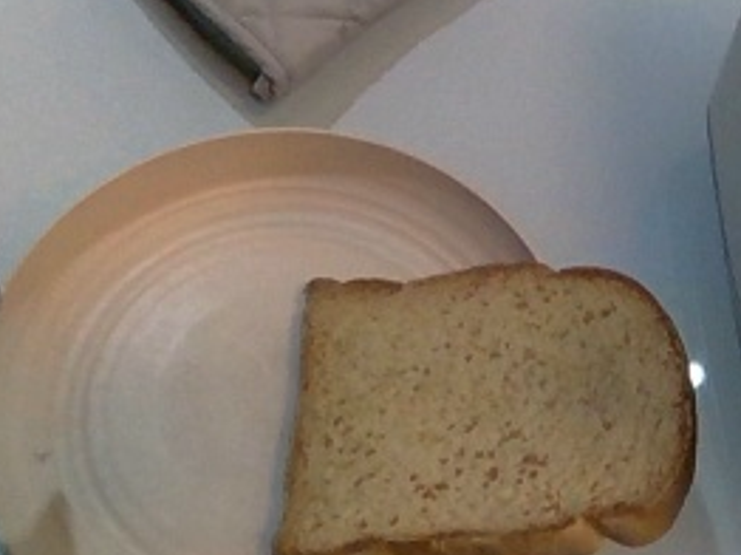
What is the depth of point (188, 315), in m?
0.458
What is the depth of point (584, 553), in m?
0.362
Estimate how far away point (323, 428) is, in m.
0.402
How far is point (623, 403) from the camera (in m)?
0.376
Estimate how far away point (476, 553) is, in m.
0.369
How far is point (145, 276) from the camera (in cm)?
46.2
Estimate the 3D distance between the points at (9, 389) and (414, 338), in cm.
15.9
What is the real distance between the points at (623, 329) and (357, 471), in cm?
10.7
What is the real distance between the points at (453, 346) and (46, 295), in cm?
17.0
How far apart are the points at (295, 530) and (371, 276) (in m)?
0.110
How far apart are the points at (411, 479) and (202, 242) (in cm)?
14.2
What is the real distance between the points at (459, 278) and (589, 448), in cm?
8.7
